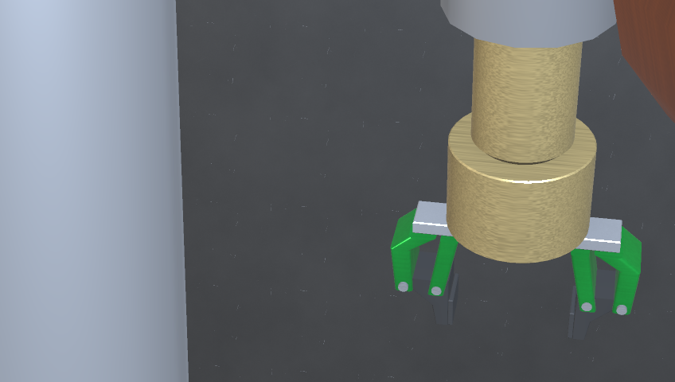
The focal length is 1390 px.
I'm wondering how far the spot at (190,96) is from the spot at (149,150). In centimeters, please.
60.2

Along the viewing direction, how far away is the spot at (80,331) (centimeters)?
30.5

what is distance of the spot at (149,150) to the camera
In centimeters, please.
30.6

